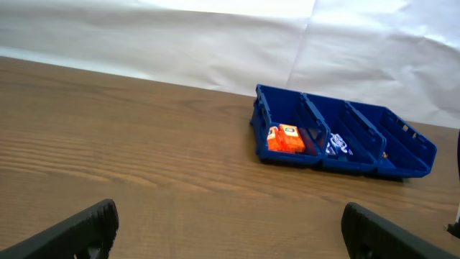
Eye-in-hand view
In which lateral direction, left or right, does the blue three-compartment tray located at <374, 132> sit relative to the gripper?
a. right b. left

a. right

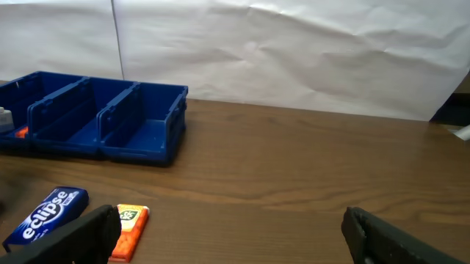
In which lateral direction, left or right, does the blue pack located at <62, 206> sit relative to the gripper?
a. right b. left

b. left

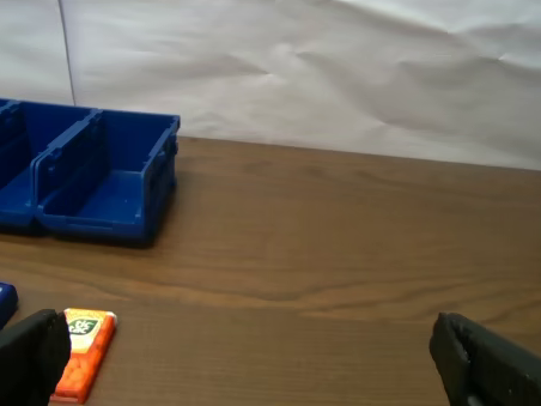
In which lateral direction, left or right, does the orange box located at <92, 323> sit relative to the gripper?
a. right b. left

b. left

